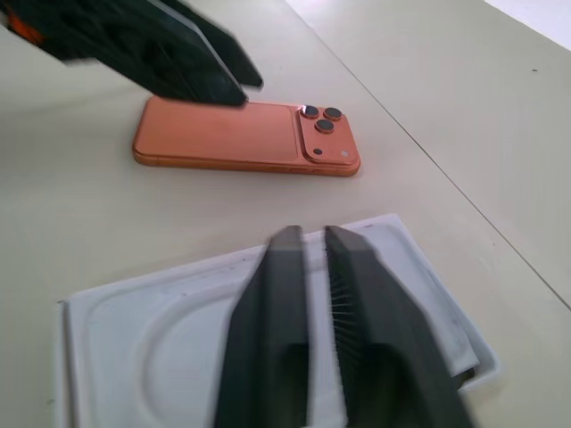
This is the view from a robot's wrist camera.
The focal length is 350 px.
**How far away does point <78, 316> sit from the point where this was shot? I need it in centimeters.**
That's 15.2cm.

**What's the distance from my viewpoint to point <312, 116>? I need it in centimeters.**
28.1cm.

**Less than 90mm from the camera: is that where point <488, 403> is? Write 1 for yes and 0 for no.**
0

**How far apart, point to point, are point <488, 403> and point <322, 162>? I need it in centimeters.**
My estimate is 16.8cm.

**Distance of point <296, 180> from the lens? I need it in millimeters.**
Roughly 246mm from the viewpoint.

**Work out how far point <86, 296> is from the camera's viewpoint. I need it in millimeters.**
159mm, roughly.

